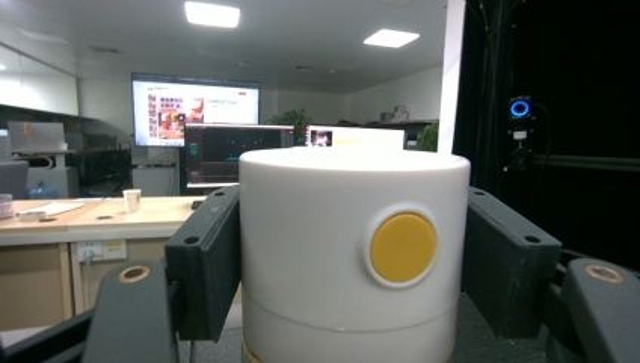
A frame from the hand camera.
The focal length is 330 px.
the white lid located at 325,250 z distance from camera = 6.4 cm
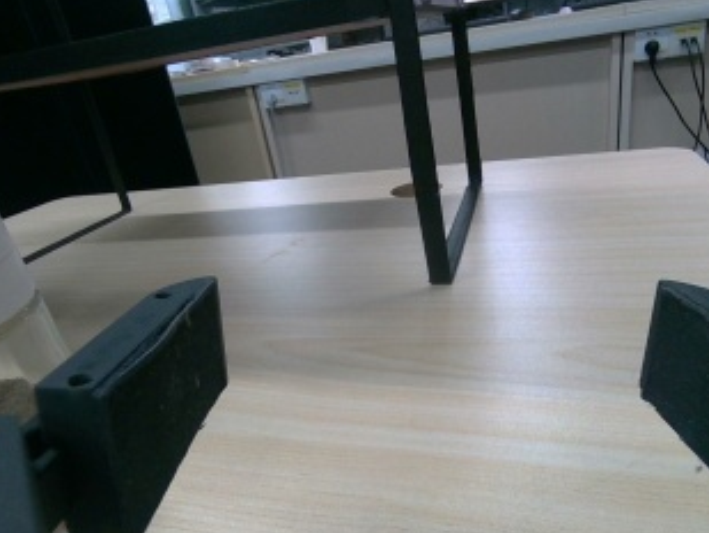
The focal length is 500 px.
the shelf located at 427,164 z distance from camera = 28.6 cm
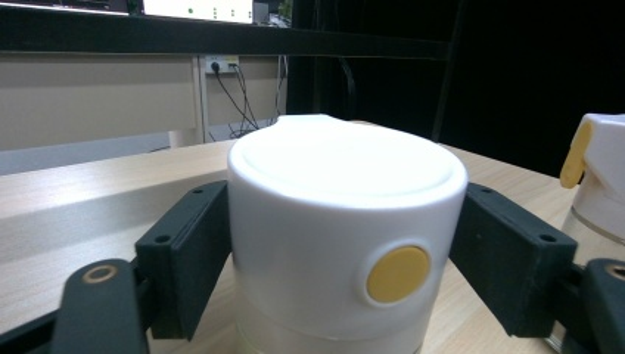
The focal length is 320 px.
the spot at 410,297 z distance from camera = 7.1 cm
